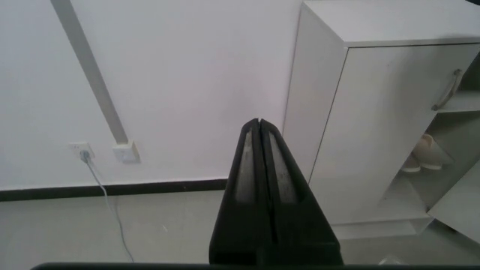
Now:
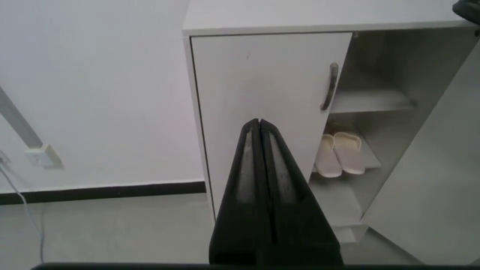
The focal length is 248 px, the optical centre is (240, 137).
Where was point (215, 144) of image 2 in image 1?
[332, 140]
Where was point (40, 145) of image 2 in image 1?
[127, 142]
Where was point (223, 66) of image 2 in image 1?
[366, 73]
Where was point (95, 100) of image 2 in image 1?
[187, 101]
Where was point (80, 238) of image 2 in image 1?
[155, 229]
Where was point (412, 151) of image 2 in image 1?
out of view
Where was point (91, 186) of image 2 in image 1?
[162, 180]
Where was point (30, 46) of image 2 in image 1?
[143, 52]
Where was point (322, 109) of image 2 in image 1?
[434, 109]
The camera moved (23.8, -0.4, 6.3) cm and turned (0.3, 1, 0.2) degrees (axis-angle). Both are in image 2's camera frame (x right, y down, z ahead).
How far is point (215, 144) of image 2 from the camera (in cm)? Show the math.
Same point in image 1: (332, 140)
Lens distortion: small
Without the rotation = (332, 140) rotated by (-0.3, -1, -0.2) degrees = (327, 141)
Shift in x = 327 − 215 = 112 px
Pixels from centre = 327 − 240 = 87 px
Depth = (focal length × move right − pixels from centre × move ahead) / shift = (248 × 23.8 − 87 × 6.3) / 112 = (5902.4 − 548.1) / 112 = 5354.3 / 112 = 47.8 cm
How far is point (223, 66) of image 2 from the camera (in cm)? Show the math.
Same point in image 1: (366, 73)
Lens distortion: small
Without the rotation = (366, 73) rotated by (-0.3, -1, -0.2) degrees = (360, 75)
Shift in x = 360 − 223 = 137 px
Pixels from centre = 360 − 240 = 120 px
Depth = (focal length × move right − pixels from centre × move ahead) / shift = (248 × 23.8 − 120 × 6.3) / 137 = (5902.4 − 756) / 137 = 5146.4 / 137 = 37.6 cm
